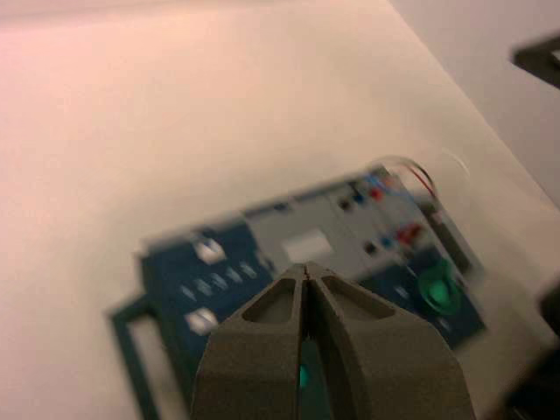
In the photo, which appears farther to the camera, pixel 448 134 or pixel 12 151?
pixel 448 134

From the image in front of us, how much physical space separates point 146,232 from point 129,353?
0.144 metres

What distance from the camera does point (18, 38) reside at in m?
0.484

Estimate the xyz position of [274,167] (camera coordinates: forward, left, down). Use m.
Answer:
(0.519, 0.008, -0.058)

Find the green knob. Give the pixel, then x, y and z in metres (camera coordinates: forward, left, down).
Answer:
(437, 290), at (0.385, -0.160, 0.082)

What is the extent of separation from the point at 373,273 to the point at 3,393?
0.345 meters

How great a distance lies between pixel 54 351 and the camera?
332mm

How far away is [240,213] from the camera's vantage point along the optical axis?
384 mm

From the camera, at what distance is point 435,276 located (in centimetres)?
39.3

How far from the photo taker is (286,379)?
0.227 ft

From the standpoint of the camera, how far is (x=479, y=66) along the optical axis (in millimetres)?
709

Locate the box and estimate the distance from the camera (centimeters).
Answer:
(304, 246), 38.9 centimeters

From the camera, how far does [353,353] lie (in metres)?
0.082

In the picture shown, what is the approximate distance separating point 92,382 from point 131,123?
11.92 inches

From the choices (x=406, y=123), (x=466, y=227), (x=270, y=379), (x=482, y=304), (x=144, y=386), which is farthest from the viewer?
(x=406, y=123)

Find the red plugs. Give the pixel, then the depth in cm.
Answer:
(410, 233), 43.5 cm

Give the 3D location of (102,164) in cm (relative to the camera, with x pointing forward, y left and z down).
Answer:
(44.2, 20.7, -5.4)

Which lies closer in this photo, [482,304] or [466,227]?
[482,304]

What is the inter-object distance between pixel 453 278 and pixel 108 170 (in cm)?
41.3

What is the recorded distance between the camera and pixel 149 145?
1.550 feet
